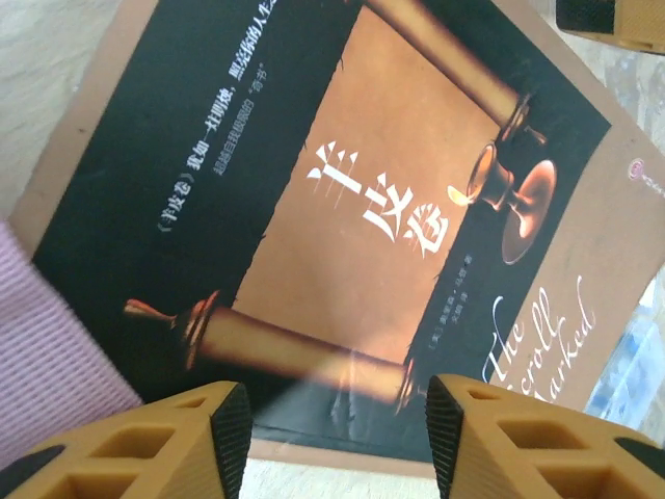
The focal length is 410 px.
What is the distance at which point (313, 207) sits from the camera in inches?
3.82

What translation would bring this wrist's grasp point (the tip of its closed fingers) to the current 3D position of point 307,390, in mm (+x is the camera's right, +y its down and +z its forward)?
(-6, 2, 9)

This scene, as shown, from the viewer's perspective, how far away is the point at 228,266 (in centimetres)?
8.8

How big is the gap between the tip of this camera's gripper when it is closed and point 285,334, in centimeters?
1.8

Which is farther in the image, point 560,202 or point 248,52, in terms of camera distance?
point 560,202

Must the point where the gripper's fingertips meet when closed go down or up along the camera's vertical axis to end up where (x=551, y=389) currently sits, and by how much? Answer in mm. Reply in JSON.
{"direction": "down", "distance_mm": 23}

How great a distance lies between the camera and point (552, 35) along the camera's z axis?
0.127 metres

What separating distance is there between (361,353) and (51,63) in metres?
0.096

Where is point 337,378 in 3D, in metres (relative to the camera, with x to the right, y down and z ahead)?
(0.002, 0.035, 0.107)

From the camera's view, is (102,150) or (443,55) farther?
(443,55)

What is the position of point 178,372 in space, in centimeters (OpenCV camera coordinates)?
(-3.1, 2.6, 8.4)

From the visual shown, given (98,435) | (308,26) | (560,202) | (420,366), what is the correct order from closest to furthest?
(98,435) < (308,26) < (420,366) < (560,202)

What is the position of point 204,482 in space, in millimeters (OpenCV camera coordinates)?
(-21, 41, 69)

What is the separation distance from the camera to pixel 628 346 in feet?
0.703

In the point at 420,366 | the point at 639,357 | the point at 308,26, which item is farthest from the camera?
the point at 639,357

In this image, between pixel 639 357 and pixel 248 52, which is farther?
pixel 639 357

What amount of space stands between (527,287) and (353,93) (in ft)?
0.306

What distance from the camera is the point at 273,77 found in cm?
8.8

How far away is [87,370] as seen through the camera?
7.5 cm

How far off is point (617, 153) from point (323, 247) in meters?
0.127

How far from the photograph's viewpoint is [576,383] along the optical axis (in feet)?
0.553

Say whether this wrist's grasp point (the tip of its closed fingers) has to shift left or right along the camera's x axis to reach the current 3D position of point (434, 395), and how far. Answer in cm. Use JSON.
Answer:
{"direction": "right", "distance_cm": 2.2}

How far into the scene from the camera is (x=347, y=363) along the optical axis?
10.8 cm

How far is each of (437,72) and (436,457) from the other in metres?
0.096

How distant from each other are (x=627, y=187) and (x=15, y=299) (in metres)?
0.196

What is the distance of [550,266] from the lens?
0.146 meters
